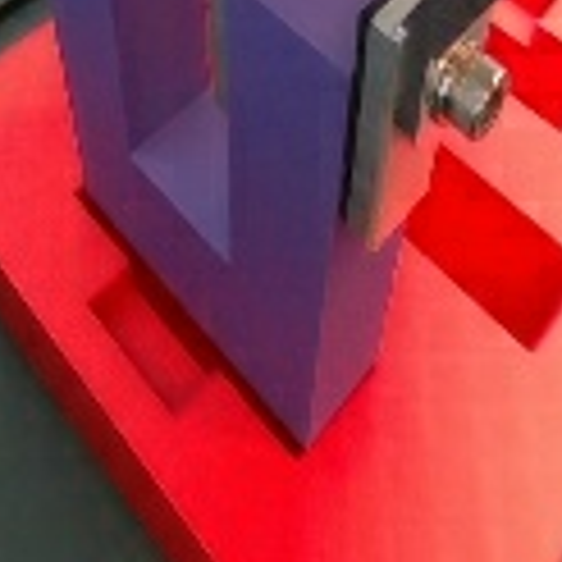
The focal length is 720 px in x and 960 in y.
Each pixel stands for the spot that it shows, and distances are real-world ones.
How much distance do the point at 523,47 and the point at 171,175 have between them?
168 millimetres

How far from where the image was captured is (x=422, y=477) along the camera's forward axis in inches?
7.58

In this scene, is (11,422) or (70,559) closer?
(70,559)

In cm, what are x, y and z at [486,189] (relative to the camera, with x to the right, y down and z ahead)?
(7.0, -2.3, 24.5)

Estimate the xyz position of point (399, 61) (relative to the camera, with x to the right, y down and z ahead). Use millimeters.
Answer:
(18, -25, 111)

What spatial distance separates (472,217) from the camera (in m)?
0.256

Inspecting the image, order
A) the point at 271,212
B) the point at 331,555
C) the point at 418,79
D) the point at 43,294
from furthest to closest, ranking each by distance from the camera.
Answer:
the point at 43,294 → the point at 331,555 → the point at 271,212 → the point at 418,79

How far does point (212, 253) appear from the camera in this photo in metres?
0.186

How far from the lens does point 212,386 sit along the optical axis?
0.673 ft

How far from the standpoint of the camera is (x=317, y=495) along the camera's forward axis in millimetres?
190

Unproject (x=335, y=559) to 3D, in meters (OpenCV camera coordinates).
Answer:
(0.014, 0.053, 0.182)

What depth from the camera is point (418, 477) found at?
0.631 feet

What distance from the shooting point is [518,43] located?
292 mm

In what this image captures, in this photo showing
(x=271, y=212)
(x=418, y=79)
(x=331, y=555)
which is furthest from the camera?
(x=331, y=555)

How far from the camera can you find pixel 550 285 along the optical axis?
243 mm

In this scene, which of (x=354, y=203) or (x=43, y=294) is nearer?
(x=354, y=203)

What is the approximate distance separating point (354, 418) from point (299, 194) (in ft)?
0.235

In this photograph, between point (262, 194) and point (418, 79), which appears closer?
point (418, 79)

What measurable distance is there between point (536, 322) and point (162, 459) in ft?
0.459

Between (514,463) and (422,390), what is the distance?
2.9 cm

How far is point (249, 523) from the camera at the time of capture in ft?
0.610

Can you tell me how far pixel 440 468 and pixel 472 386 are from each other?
0.075ft

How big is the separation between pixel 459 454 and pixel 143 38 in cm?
11.8
